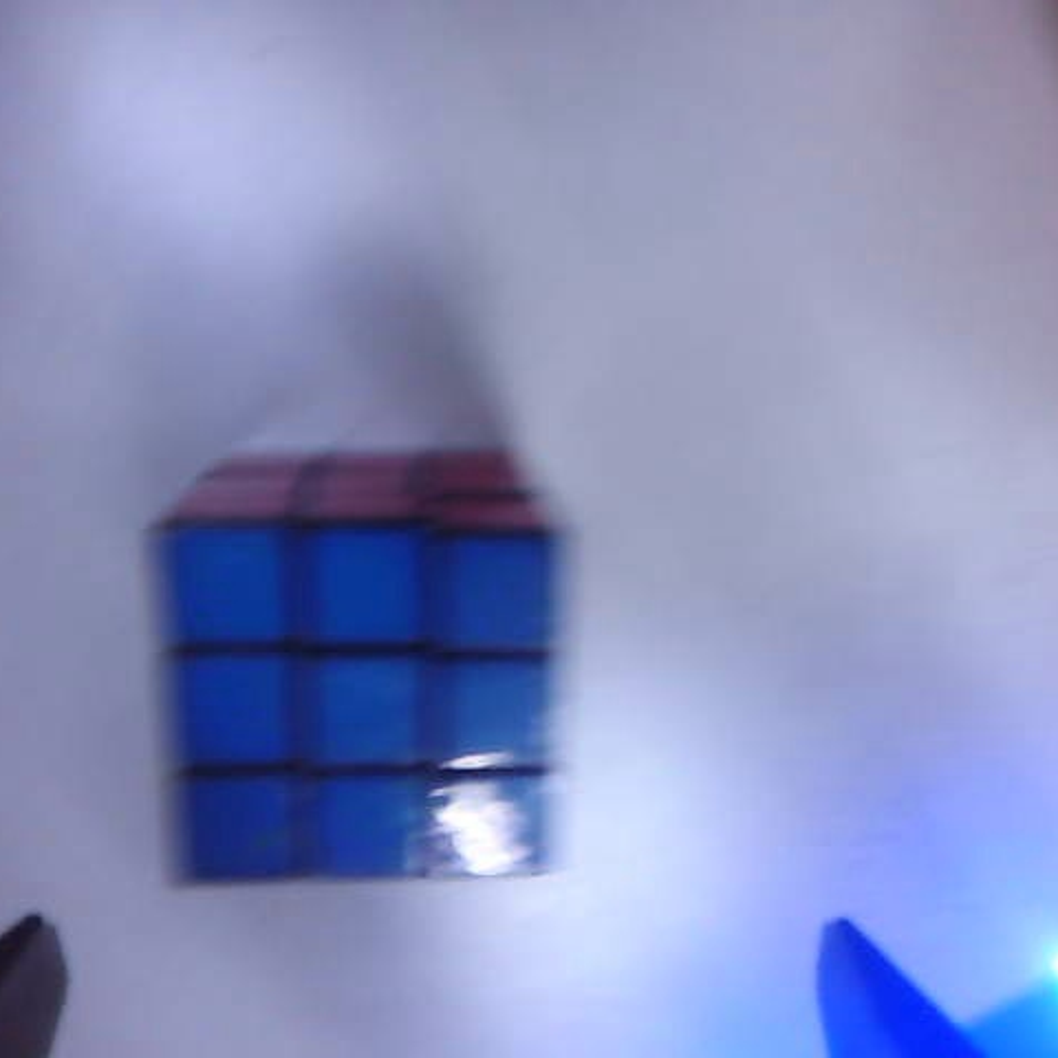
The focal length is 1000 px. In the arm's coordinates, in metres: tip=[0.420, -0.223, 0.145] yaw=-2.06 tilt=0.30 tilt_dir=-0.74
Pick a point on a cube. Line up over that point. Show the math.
Cube: pixel (362, 673)
Where the gripper would land: (442, 700)
Offset right in the picture ≈ -0.012 m
Offset up in the picture ≈ 0.005 m
Picture right, in the arm's axes = (cos(yaw), sin(yaw)) = (cos(-2.06), sin(-2.06)) = (-0.470, -0.883)
Picture up, in the arm's axes = (-sin(yaw), cos(yaw)) = (0.883, -0.470)
Move = offset right × picture right + offset up × picture up = -0.012 × (-0.470, -0.883) + 0.005 × (0.883, -0.470) = (0.010, 0.008) m
Goal = tip + move = (0.420, -0.223) + (0.010, 0.008) = (0.430, -0.215) m
Length of the move = √(0.010² + 0.008²) = 0.013 m
Lined up before the move (within 0.02 m)? 0.013 < 0.02, so yes
